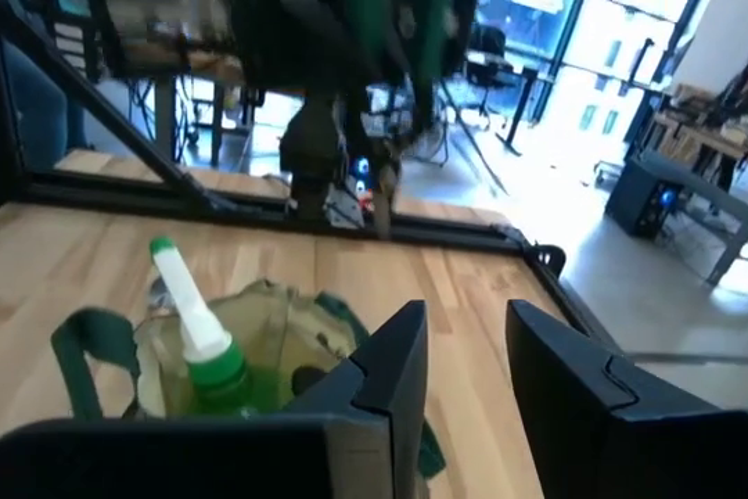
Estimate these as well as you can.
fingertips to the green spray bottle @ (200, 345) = 196 millimeters.
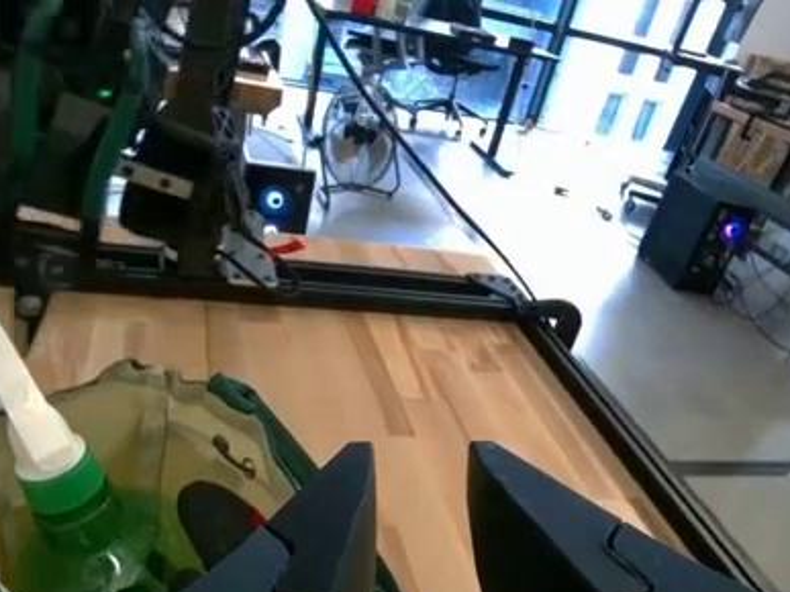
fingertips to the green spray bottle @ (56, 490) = 195 millimeters.
